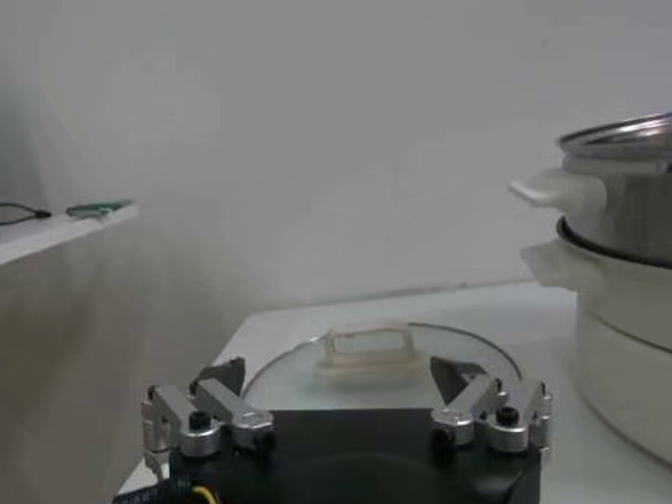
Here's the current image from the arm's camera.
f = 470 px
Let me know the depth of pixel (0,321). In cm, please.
Depth: 84.1cm.
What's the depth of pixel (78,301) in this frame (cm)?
I'd say 80.9cm.
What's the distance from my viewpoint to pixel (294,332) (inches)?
About 25.6in.
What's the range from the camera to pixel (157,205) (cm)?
Its depth is about 74.2cm.
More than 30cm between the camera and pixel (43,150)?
yes
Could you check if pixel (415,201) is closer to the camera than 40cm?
no
